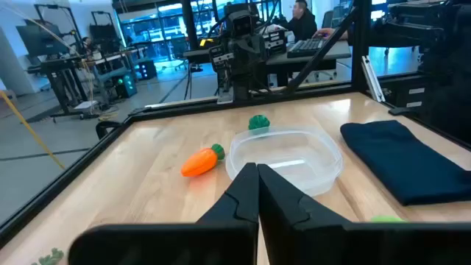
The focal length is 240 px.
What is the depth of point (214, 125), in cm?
65.1
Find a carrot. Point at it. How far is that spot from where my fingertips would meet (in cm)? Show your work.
Where the fingertips would meet: at (259, 176), depth ≈ 11.0 cm
Carrot: at (202, 161), depth ≈ 43.2 cm
Ahead = object depth − fingertip depth = 43.2 − 11.0 = 32.2 cm
Right of the fingertips ≈ -7.4 cm
Down from the fingertips ≈ 2.9 cm
Straight-line distance = √(ahead² + right² + down²) = √(32.2² + (-7.4)² + 2.9²) = 33.2 cm
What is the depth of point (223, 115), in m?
0.709
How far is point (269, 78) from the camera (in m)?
1.169
